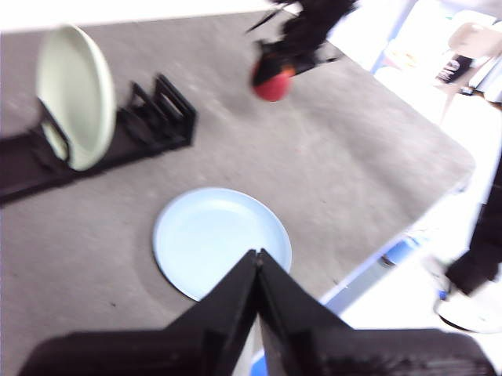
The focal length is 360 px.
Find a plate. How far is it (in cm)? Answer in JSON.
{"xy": [206, 229], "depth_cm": 54.7}
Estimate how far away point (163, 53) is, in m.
0.821
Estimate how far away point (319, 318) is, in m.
0.082
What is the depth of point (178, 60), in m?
0.819
